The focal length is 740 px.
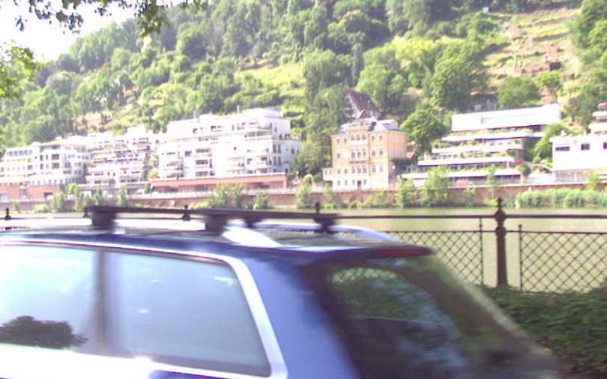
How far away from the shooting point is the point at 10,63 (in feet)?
74.6

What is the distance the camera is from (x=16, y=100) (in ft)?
74.8

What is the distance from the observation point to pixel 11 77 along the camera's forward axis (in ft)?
74.6

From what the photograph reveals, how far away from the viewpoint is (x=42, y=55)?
22.6 meters

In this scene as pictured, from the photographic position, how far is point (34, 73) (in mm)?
23328

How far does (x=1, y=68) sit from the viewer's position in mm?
22482
